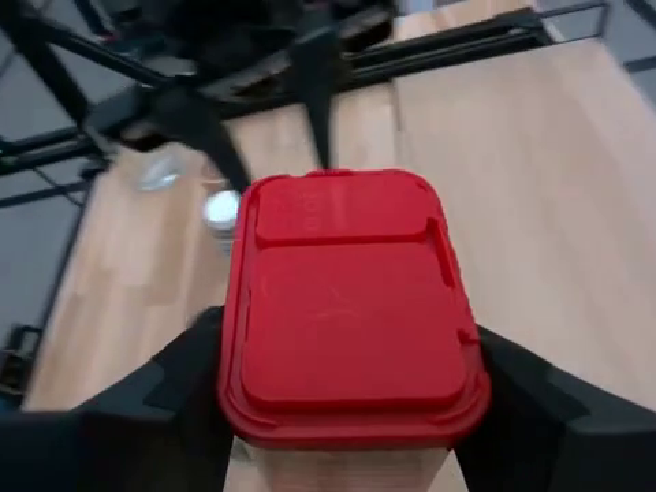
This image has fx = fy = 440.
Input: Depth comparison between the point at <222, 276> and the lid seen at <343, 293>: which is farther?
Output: The point at <222, 276>.
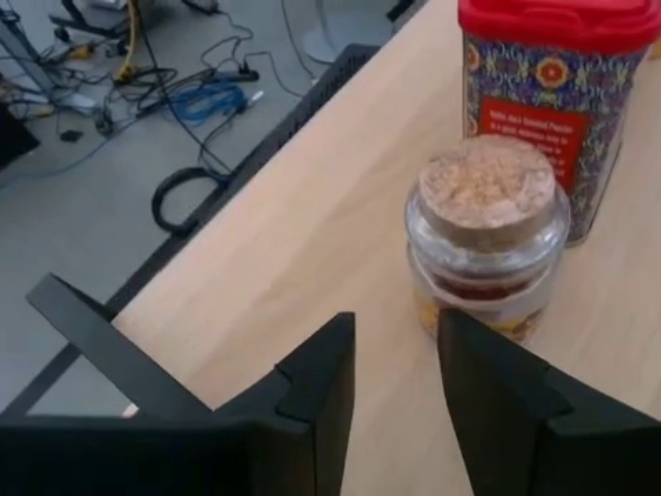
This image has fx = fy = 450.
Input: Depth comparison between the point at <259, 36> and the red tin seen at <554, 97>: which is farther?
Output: The point at <259, 36>.
